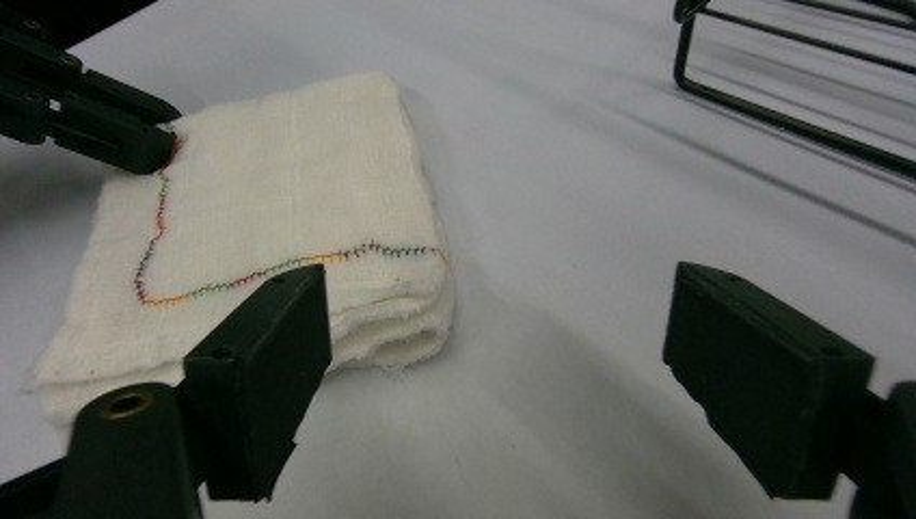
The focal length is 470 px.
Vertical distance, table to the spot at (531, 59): 0 inches
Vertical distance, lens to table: 5 inches
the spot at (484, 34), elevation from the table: 0 inches
